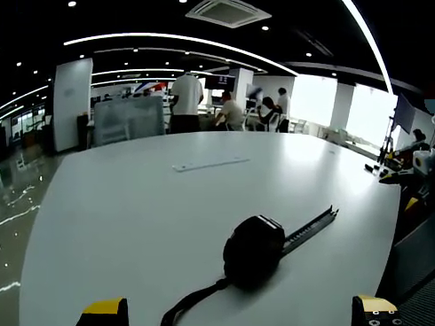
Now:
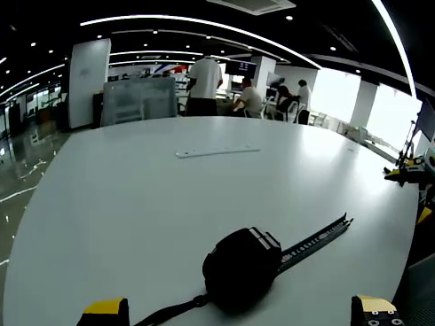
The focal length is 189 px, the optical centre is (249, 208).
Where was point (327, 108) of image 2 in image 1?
[305, 114]
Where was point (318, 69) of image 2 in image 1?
[295, 76]
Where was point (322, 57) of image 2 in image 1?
[298, 63]
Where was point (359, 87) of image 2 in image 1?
[336, 89]
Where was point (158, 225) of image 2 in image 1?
[172, 228]
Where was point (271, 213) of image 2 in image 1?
[267, 212]
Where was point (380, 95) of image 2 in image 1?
[357, 95]
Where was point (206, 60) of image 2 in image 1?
[187, 76]
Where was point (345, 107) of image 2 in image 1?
[324, 111]
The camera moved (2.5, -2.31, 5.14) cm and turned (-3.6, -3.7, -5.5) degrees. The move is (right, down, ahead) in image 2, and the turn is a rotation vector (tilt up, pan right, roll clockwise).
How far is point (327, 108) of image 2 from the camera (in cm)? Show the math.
Match in image 1: (305, 114)
Lens distortion: too large to triangulate
Depth by eye ≈ 477.1 cm
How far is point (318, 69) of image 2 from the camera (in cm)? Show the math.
Match in image 1: (295, 76)
Lens distortion: too large to triangulate
Depth by eye ≈ 452.8 cm
